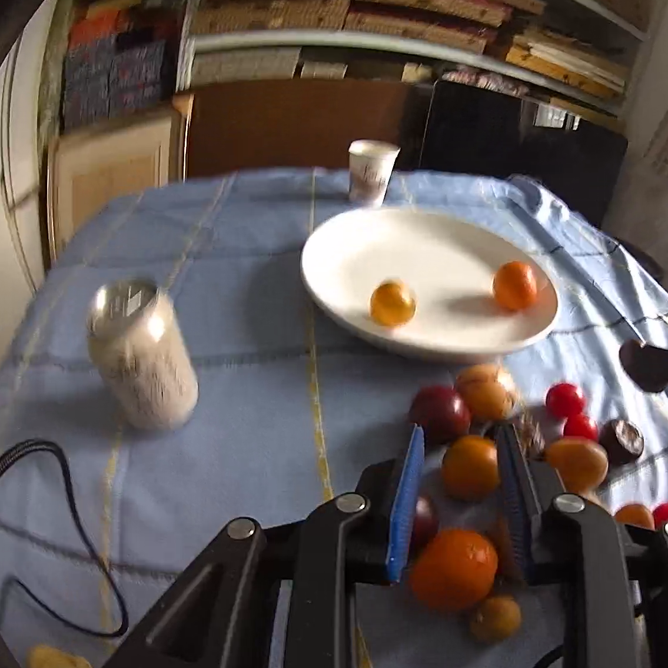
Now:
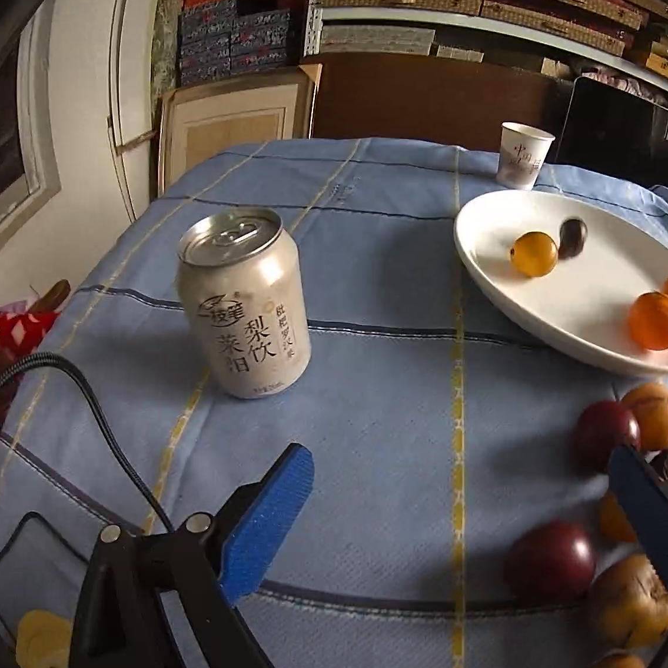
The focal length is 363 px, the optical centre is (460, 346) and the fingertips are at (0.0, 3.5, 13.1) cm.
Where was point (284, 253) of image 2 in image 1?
[163, 313]
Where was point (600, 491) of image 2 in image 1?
[440, 461]
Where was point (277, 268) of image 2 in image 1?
[160, 327]
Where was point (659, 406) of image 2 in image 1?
[483, 385]
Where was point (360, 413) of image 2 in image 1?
[241, 429]
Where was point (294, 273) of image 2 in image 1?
[173, 327]
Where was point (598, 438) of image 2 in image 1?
[427, 419]
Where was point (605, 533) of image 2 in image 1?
[454, 497]
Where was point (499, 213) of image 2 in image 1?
[343, 236]
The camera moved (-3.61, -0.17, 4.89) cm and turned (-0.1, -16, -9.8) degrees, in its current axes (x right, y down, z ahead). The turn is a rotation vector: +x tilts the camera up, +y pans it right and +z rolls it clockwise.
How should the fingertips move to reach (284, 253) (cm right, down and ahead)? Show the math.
In image 1: (163, 313)
Lens distortion: too large to triangulate
Depth: about 14.7 cm
Right of the camera: about -8.0 cm
Down from the camera: about -4.2 cm
From the fingertips = (right, down, depth) - fingertips = (-8.0, -4.2, 14.7) - (0.0, 3.5, 13.1) = (-8.0, -7.7, 1.6) cm
Between the fingers? no
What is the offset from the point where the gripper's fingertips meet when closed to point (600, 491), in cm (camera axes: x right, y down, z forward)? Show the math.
In image 1: (440, 461)
Lens distortion: too large to triangulate
Depth: about 17.8 cm
Right of the camera: about 7.7 cm
Down from the camera: about 8.0 cm
From the fingertips = (right, down, depth) - fingertips = (7.7, 8.0, 17.8) - (0.0, 3.5, 13.1) = (7.7, 4.5, 4.7) cm
Between the fingers? no
